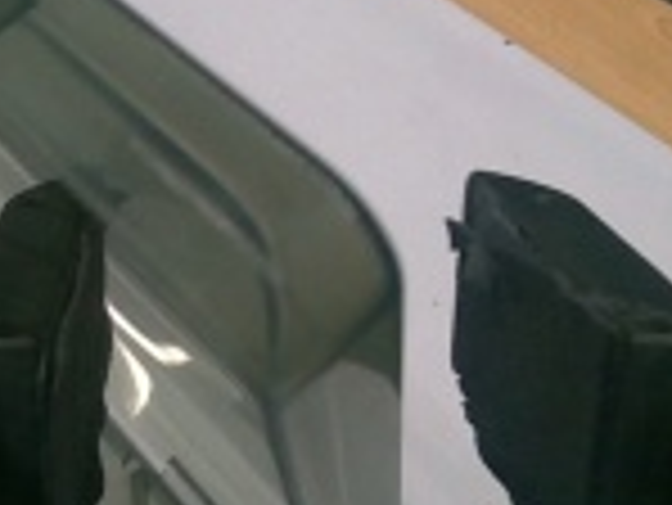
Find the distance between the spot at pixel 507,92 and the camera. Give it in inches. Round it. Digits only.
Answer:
13
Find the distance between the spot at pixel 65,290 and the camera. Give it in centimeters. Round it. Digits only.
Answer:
7
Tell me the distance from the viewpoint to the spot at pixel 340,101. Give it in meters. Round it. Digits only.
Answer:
0.32
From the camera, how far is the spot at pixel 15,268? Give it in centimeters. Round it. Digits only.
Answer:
8
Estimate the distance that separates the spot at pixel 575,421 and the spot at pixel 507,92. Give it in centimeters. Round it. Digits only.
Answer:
27
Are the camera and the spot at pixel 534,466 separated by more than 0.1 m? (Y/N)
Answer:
N
